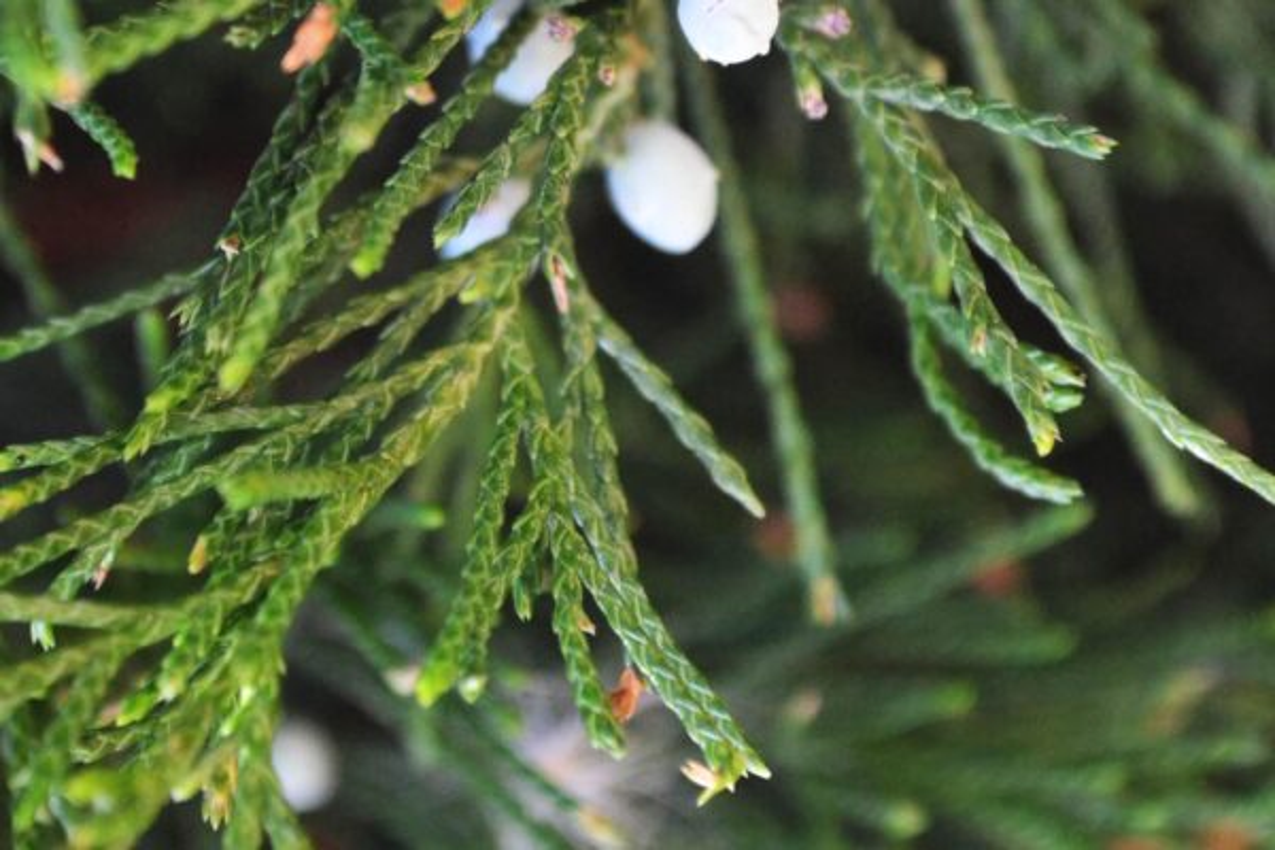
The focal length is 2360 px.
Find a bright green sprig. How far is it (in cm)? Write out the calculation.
Location: (768, 355)
Endpoints: (695, 62), (831, 619)
Size in pixels = sqrt((831 - 695)^2 + (619 - 62)^2) = 573 px
Actual size ≈ 3.0 cm
Depth = focal length * actual size / size in pixels = 2360 * 3.0 / 573 = 12.4 cm
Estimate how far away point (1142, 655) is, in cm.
14.8
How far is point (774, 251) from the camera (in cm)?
15.9
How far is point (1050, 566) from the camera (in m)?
0.161
